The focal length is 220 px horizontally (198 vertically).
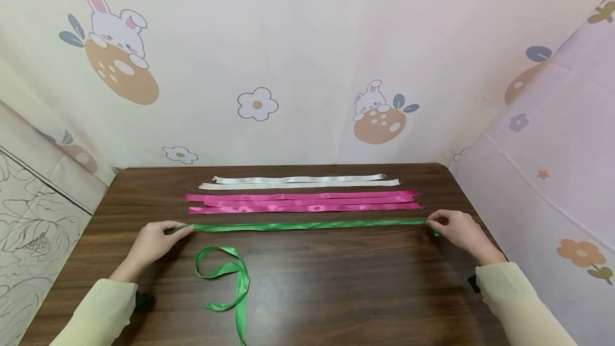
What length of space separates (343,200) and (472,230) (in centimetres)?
27.9

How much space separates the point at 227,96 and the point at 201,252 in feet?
1.359

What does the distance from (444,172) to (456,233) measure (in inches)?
12.40

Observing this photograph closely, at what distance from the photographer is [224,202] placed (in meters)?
0.571

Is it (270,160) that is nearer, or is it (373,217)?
(373,217)

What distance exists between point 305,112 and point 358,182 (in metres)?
0.263

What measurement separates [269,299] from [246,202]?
0.251 metres

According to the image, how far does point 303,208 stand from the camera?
1.911 feet

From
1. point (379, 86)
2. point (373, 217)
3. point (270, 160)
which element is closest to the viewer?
point (379, 86)

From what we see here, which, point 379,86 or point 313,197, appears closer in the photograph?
point 379,86

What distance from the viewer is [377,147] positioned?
2.079ft

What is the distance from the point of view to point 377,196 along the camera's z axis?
607 mm

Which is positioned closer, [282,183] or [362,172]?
[282,183]

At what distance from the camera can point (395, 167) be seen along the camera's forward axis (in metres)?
0.709

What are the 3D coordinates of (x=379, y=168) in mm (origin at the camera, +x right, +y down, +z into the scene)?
(250, -19, 698)

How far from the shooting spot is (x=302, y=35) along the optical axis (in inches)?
19.53

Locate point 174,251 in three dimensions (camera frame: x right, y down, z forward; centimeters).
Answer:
(-28.5, 19.7, 51.1)

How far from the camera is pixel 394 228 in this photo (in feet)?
1.869

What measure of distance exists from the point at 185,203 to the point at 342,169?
1.470ft

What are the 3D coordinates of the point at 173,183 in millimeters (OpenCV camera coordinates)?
(-350, 30, 620)

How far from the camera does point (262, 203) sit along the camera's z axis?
58.5cm

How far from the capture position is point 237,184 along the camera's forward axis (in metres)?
0.619

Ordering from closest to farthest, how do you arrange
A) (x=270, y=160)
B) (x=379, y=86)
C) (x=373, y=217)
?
(x=379, y=86) → (x=373, y=217) → (x=270, y=160)
